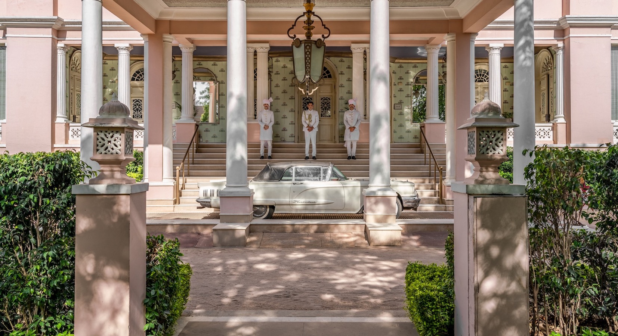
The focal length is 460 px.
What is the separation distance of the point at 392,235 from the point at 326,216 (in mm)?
2782

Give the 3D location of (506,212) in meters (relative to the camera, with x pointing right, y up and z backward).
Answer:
(1.54, -0.35, -3.57)

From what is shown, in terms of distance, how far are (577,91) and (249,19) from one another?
41.6 ft

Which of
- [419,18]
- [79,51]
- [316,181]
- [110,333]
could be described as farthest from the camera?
[79,51]

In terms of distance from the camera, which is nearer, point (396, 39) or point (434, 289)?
point (434, 289)

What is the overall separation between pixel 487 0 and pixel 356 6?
3256mm

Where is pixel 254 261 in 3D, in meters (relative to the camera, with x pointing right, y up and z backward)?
(-0.92, -1.57, -7.72)

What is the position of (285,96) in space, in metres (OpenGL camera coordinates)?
(-1.03, 3.18, -20.28)

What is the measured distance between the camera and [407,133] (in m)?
21.2

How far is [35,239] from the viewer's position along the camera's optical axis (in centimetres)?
396

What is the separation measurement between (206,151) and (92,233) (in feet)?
43.6

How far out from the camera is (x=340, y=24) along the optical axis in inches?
481

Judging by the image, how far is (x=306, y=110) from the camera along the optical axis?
15.7 metres

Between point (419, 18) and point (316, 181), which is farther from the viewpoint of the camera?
point (419, 18)

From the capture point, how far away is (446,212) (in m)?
12.3

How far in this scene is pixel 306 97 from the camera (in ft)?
62.7

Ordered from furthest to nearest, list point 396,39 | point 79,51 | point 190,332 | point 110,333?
point 79,51
point 396,39
point 190,332
point 110,333

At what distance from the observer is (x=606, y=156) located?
3965 mm

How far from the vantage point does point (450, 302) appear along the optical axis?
4008 millimetres

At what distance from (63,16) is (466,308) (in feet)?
62.4

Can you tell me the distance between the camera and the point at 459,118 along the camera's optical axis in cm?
1282

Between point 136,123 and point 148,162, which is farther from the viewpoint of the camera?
point 148,162

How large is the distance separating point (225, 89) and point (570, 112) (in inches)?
560
